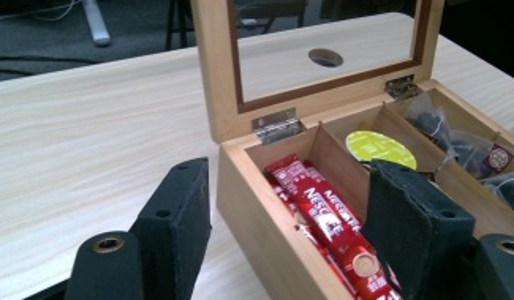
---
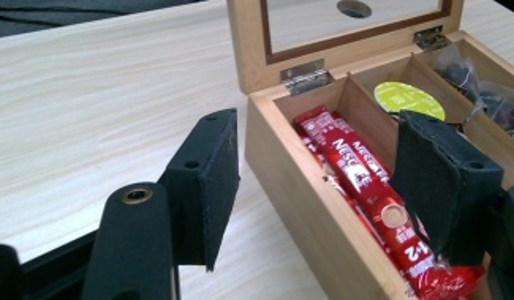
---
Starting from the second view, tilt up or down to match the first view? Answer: Up.
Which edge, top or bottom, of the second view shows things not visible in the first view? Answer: Bottom.
